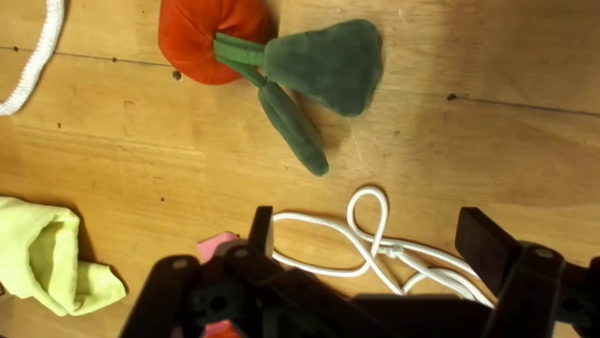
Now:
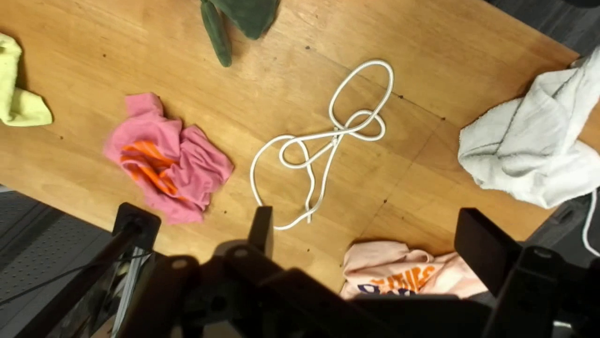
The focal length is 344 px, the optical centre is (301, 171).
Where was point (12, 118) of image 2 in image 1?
[80, 305]
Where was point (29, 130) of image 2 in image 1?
[107, 308]
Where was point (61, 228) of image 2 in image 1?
out of view
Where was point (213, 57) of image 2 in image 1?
[297, 161]
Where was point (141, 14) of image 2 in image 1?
[191, 133]
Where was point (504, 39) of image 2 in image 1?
out of view
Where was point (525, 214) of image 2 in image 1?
out of view
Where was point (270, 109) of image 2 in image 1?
[408, 215]
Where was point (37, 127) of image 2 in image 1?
[112, 304]
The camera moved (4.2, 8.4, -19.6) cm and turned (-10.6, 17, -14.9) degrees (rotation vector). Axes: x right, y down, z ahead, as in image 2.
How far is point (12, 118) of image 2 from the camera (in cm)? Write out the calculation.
Match in image 1: (80, 305)
Lens distortion: small
Corrected for the turn = (80, 305) rotated by (10.6, -17, 14.9) degrees = (-117, 175)
Disparity in x = -117 − 12 = -129 px
Pixels from centre = -117 − 301 = -418 px
Depth = (focal length × move right − pixels from centre × move ahead) / disparity = (344 × 4.2 − (-418) × (-19.6)) / (-129) = (1444.8 − 8192.8) / (-129) = -6748 / (-129) = 52.3 cm
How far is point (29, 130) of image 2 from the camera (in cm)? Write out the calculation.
Match in image 1: (107, 308)
Lens distortion: small
Corrected for the turn = (107, 308) rotated by (10.6, -17, 14.9) degrees = (-74, 185)
Disparity in x = -74 − 29 = -103 px
Pixels from centre = -74 − 301 = -375 px
Depth = (focal length × move right − pixels from centre × move ahead) / disparity = (344 × 4.2 − (-375) × (-19.6)) / (-103) = (1444.8 − 7350) / (-103) = -5905.2 / (-103) = 57.3 cm
